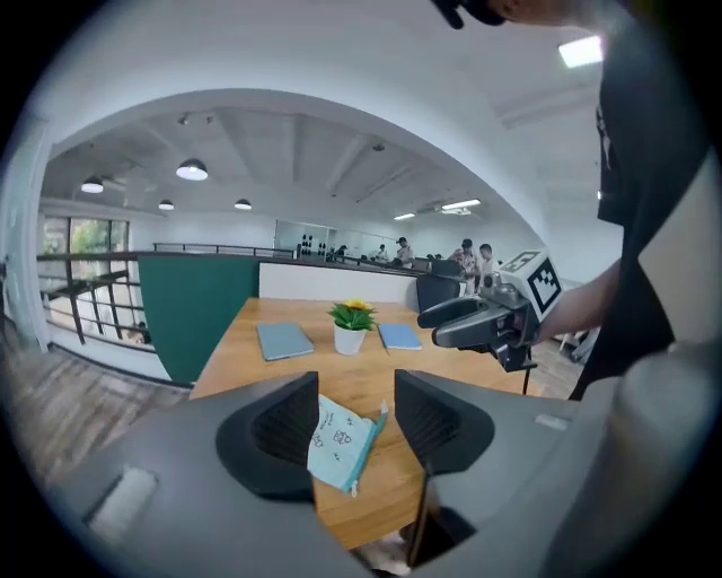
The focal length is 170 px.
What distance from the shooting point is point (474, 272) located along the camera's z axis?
2.701m

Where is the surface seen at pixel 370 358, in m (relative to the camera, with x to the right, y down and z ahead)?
(0.038, 0.237, 0.518)

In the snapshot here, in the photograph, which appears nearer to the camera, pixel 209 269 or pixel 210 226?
pixel 209 269

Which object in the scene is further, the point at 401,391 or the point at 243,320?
the point at 243,320

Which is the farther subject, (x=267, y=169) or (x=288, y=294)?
(x=267, y=169)

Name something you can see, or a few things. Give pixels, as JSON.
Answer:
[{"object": "pouch", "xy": [342, 444]}]

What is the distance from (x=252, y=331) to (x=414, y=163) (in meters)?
3.623

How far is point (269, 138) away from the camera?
7.535ft

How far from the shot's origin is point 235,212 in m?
4.391

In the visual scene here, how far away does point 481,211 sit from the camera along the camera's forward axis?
3858 mm

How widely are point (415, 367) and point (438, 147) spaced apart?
1.754 metres

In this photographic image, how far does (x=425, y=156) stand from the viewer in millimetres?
1369

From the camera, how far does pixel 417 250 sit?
5.484 meters

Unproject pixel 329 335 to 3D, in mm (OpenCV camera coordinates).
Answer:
(-108, 193, 620)

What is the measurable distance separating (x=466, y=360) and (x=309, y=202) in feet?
18.207

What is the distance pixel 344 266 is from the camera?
107.3 cm

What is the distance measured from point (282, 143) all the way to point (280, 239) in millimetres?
3231

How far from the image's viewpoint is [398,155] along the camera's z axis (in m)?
2.610
